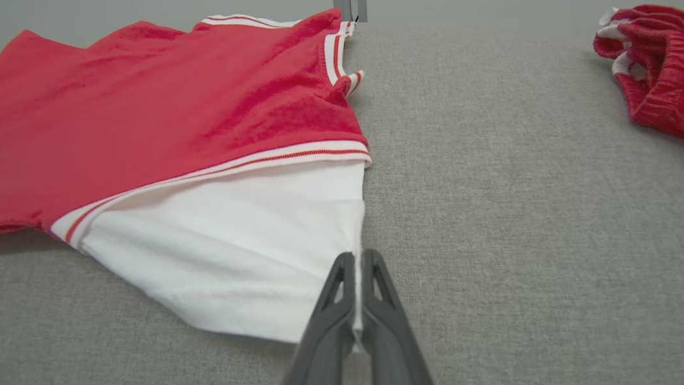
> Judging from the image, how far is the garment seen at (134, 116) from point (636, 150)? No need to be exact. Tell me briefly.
Estimated: 33 cm.
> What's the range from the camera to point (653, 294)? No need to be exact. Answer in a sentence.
Point (653, 294) sits about 12 cm away.
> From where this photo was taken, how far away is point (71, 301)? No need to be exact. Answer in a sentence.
That's 14 cm.
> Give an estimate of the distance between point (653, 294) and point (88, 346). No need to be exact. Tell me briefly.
approx 24 cm
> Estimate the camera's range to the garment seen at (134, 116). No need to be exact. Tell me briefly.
Estimated at 23 cm.
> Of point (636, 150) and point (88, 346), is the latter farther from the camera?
nope
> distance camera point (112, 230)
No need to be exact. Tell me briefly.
About 15 cm from the camera.
